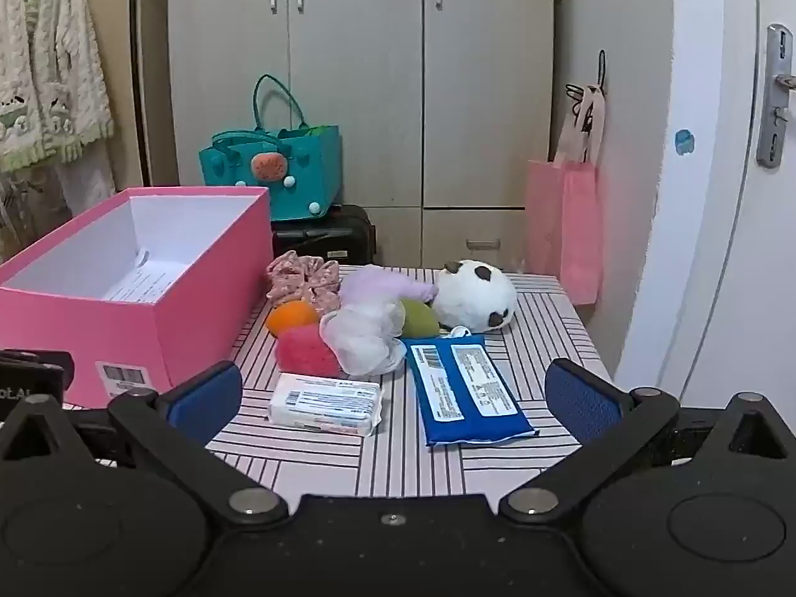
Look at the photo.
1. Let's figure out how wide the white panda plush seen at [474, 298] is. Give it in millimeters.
77
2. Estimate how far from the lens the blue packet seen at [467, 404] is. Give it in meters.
0.344
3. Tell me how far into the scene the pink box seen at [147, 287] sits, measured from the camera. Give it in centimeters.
52.2
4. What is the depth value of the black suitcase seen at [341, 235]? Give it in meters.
1.096
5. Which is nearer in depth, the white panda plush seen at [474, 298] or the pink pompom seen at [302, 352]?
pink pompom
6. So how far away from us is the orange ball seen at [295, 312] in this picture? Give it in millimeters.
426
